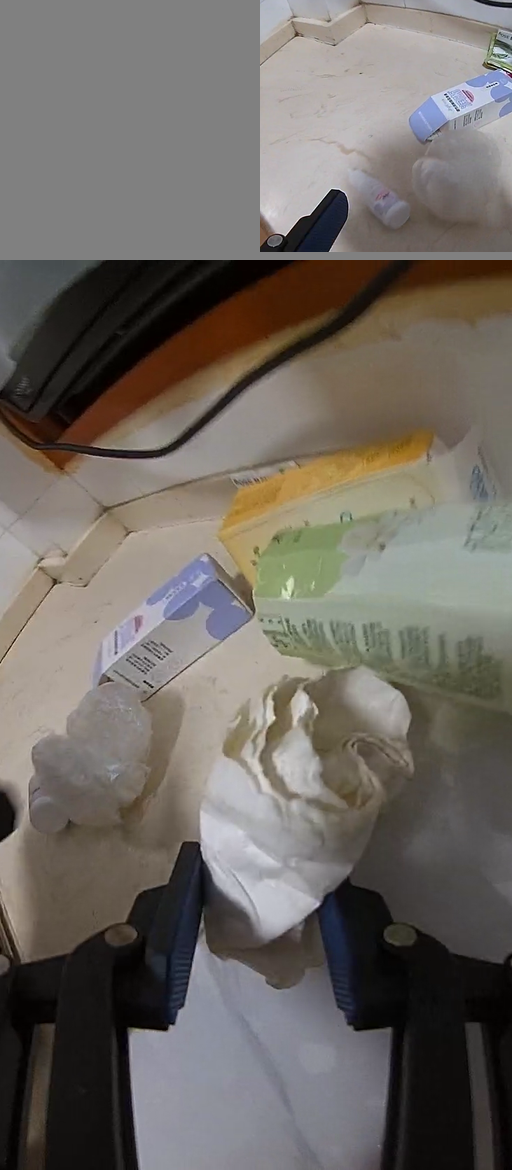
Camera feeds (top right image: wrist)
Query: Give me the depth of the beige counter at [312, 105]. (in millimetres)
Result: 301 mm
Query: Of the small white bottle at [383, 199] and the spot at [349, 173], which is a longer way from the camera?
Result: the spot at [349, 173]
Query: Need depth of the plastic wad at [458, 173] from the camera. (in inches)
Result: 5.8 in
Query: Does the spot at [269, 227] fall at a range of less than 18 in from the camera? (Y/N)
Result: Y
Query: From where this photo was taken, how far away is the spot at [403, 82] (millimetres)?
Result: 284 mm
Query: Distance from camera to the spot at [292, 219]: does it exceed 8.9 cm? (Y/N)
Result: Y
